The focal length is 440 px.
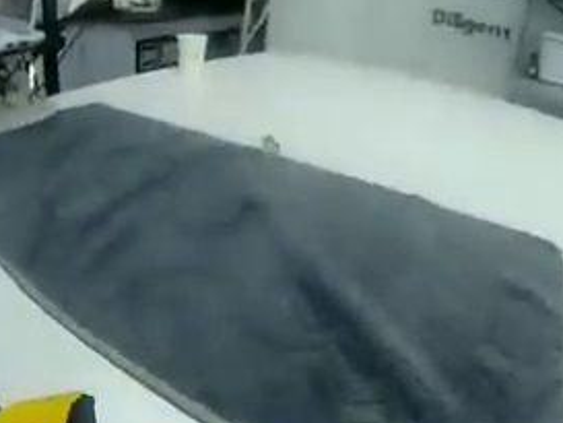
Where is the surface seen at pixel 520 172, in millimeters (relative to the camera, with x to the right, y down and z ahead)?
(348, -57, 569)

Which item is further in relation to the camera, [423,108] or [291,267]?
[423,108]

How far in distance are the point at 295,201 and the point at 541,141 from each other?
61.0cm

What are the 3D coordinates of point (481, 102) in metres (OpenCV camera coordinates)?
(0.497, -0.276, 0.990)

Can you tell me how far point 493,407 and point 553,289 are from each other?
0.512 ft

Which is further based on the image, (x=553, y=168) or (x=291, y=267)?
(x=553, y=168)

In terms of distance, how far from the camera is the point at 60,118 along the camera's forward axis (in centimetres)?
59.4

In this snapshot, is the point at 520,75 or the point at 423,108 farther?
the point at 520,75

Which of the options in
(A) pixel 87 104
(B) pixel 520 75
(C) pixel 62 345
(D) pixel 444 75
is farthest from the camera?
(D) pixel 444 75

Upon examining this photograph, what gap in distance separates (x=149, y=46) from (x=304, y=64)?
57.79 inches

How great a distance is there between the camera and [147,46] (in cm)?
224.7

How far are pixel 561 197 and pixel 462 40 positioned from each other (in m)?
2.348

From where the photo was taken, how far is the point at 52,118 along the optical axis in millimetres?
599

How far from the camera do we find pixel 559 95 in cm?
187.8

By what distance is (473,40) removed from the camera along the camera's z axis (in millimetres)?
2416

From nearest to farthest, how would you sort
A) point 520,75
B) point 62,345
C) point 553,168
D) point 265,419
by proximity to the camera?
point 265,419
point 62,345
point 553,168
point 520,75

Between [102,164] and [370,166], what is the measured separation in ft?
1.049

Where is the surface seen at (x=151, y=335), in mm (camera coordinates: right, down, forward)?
(-80, 75, 252)

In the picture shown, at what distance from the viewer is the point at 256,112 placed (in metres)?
0.699

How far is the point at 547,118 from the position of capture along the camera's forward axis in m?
0.952

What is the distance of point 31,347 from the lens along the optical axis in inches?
9.27

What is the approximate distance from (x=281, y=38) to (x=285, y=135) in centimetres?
249.8

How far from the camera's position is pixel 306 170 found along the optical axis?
48.3 centimetres
